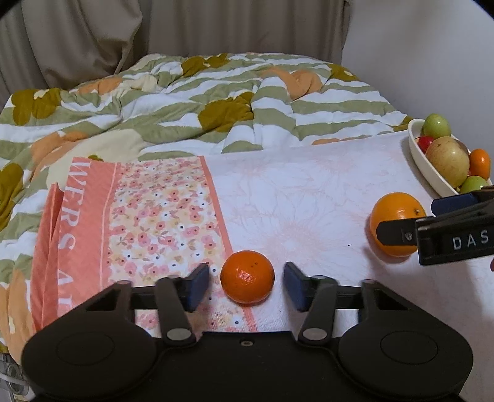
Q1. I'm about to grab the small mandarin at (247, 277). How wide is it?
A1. approximately 3.7 centimeters

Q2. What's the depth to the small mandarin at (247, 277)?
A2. approximately 14.4 centimeters

